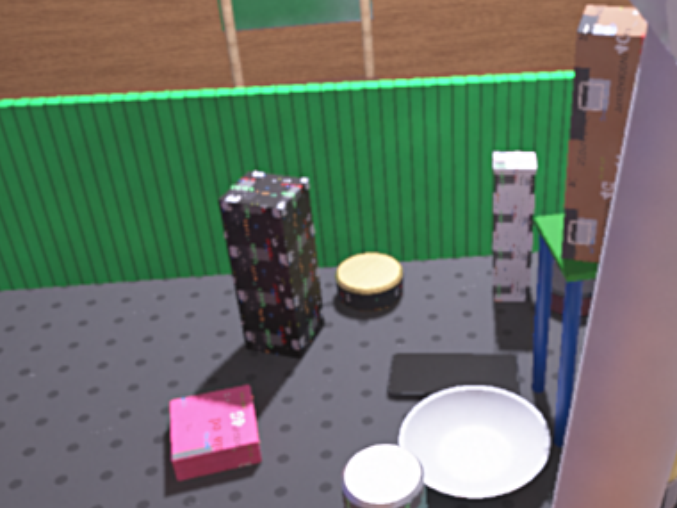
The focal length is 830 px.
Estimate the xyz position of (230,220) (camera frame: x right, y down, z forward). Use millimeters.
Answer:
(-110, -35, 900)

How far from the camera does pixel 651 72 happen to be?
0.31 meters

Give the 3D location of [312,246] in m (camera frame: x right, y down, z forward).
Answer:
(-0.027, -0.008, 0.955)

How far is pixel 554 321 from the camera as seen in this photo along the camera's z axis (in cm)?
98.7

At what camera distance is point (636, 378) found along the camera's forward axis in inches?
14.61

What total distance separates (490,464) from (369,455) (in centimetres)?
18.5

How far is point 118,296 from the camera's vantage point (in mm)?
1116

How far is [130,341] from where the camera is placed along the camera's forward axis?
3.394 feet

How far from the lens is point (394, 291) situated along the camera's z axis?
1034 millimetres

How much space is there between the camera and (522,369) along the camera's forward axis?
92.0 centimetres

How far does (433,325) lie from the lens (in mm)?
1004

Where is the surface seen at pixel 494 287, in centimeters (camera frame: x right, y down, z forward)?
(19.4, 4.3, 102.2)

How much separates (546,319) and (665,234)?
514mm

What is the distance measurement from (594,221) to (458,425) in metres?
0.28

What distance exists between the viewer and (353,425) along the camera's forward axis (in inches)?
34.51
